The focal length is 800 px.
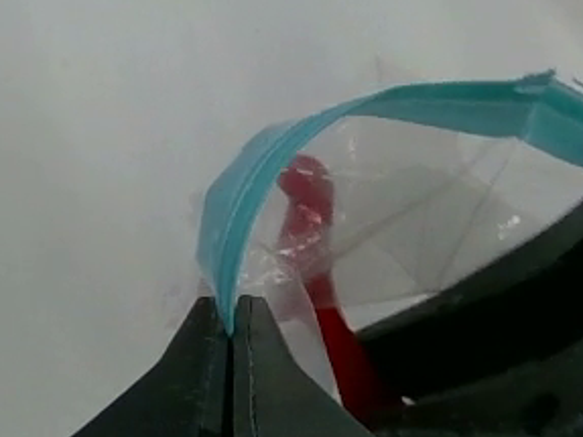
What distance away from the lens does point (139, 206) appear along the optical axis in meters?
0.335

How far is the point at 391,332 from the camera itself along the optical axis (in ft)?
0.638

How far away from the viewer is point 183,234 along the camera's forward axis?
338 millimetres

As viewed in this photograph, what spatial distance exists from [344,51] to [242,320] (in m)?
0.285

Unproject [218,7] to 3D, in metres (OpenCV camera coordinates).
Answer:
(-0.035, -0.101, 0.376)

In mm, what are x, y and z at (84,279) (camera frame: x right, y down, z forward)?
(-84, 25, 318)

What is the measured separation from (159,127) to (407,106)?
194mm

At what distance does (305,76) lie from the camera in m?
0.382

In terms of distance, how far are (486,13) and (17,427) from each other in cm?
31.3

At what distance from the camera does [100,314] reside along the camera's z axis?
0.316 metres

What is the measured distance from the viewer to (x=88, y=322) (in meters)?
0.313

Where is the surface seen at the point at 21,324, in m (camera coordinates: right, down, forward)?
(-0.106, 0.041, 0.304)

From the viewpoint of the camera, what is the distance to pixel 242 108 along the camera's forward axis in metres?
0.365

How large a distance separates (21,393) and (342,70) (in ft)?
0.691

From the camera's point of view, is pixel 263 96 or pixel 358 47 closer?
pixel 263 96

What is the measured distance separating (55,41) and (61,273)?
10.5 centimetres

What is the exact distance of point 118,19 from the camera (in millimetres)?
357

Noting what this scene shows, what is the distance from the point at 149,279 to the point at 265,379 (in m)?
0.232

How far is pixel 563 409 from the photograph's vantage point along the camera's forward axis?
0.134 m
